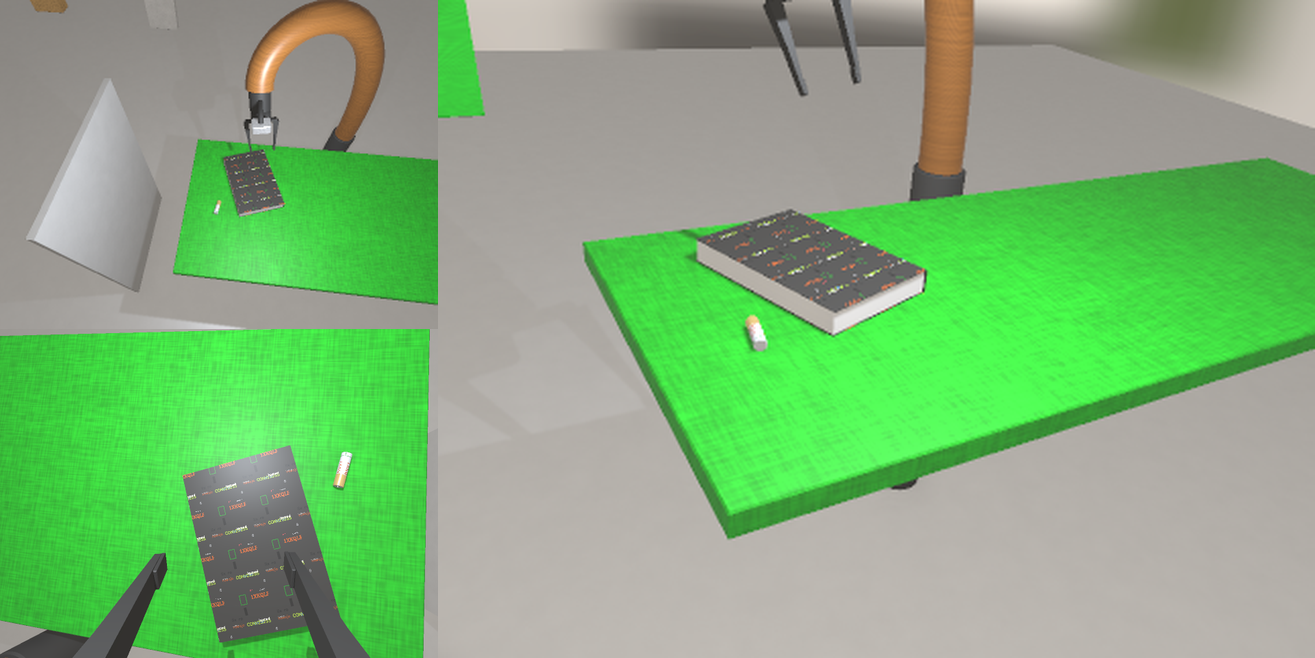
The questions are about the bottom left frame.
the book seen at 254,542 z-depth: 31.6 centimeters.
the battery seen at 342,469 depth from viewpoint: 31.9 centimeters.
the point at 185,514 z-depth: 37.1 centimeters.
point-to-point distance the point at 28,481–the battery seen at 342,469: 53.0 centimeters.
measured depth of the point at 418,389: 32.2 centimeters.
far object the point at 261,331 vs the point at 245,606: The point at 261,331.
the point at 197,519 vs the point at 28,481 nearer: The point at 197,519.
